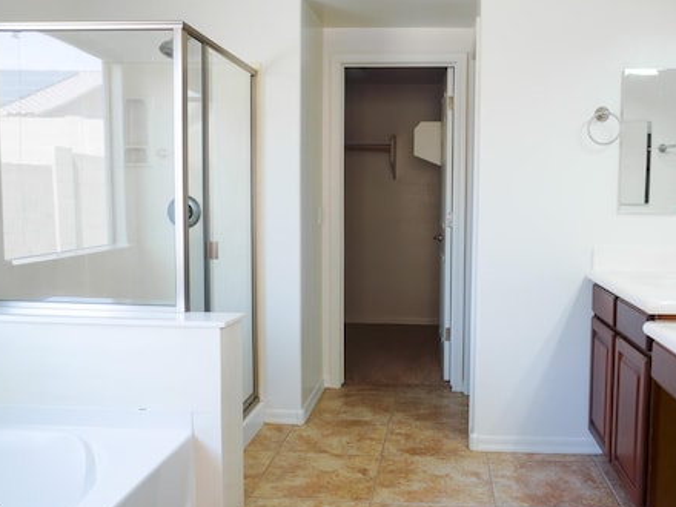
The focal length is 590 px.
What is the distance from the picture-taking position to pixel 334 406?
3374 millimetres

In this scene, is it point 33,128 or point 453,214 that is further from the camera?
point 453,214

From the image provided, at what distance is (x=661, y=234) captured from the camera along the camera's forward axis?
2517mm

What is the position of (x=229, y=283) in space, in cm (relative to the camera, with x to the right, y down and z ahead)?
(-51, 14, 285)

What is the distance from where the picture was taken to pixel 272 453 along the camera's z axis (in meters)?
2.77

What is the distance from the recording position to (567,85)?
8.29 ft

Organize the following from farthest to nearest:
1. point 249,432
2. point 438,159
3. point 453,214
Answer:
1. point 438,159
2. point 453,214
3. point 249,432

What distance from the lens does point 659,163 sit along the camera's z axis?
2522mm

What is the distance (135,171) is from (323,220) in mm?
1174

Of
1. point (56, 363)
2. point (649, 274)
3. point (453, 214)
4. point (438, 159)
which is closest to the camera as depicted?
point (56, 363)

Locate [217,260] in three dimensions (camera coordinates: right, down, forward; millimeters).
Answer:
(-540, 31, 2730)

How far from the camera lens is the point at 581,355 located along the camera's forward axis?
2.59 m

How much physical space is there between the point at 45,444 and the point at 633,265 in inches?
93.1

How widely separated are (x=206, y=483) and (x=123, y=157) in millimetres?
1553

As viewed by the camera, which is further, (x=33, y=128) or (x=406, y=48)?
(x=406, y=48)

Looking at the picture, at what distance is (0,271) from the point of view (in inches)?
105

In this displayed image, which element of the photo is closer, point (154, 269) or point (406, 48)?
point (154, 269)

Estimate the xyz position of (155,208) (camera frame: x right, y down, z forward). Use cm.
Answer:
(-78, -19, 262)

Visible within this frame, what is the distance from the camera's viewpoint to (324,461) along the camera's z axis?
266 cm

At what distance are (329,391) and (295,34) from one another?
2.06 m

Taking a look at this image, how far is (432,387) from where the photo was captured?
365cm

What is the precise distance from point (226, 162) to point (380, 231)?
291 centimetres

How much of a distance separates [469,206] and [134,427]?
2.16 metres
